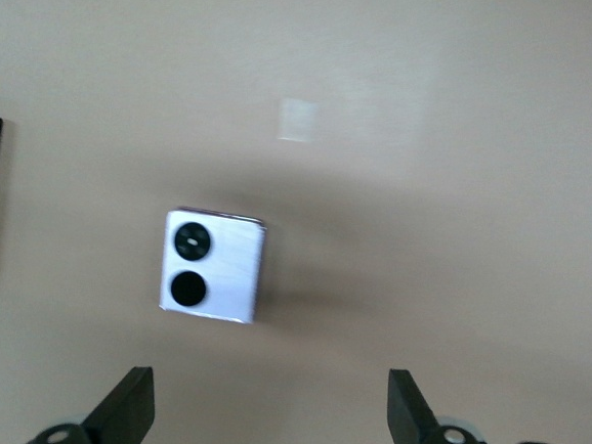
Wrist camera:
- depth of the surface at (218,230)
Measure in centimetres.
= 30.5
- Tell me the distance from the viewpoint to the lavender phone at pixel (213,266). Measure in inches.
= 12.2
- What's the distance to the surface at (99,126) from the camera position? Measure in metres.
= 0.309
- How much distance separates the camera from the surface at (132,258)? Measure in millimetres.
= 331
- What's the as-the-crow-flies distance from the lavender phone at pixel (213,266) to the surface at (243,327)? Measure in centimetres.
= 6.5
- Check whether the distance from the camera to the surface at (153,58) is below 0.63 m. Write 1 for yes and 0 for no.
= 1
